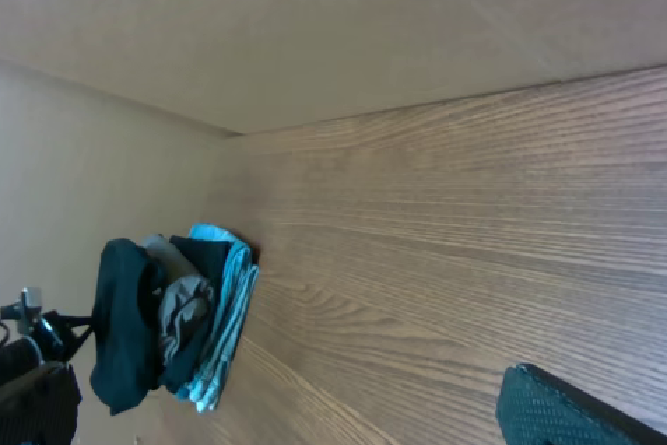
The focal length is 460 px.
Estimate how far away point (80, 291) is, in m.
0.958
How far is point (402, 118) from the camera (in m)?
0.577
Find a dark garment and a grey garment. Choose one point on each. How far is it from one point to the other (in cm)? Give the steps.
Dark garment: at (132, 273), depth ~ 71.8 cm
Grey garment: at (185, 305), depth ~ 74.0 cm
Difference across the image ~ 9.7 cm
Depth difference = 74.0 - 71.8 = 2.2 cm
Straight-line distance = sqrt(difference across the image**2 + depth difference**2) = sqrt(9.7**2 + 2.2**2) = 9.9 cm
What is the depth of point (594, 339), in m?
0.341
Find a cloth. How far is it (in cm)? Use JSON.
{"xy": [200, 391], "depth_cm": 79.0}
